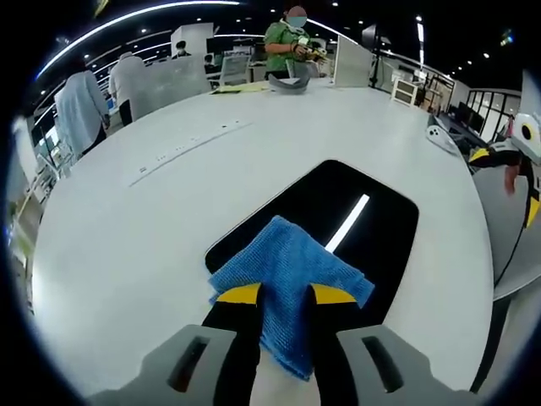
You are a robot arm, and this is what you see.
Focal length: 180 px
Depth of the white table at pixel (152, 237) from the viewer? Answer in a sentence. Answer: The range from the camera to the white table at pixel (152, 237) is 16.9 cm.
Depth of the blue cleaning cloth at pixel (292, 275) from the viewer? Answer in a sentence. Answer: The range from the camera to the blue cleaning cloth at pixel (292, 275) is 12.6 cm.
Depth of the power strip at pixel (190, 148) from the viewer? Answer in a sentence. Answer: The range from the camera to the power strip at pixel (190, 148) is 30.6 cm.
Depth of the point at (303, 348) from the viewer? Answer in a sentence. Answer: The range from the camera to the point at (303, 348) is 8.7 cm.
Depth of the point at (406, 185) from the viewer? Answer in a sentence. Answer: The range from the camera to the point at (406, 185) is 24.0 cm.
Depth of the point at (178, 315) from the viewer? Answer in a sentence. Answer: The range from the camera to the point at (178, 315) is 11.6 cm.
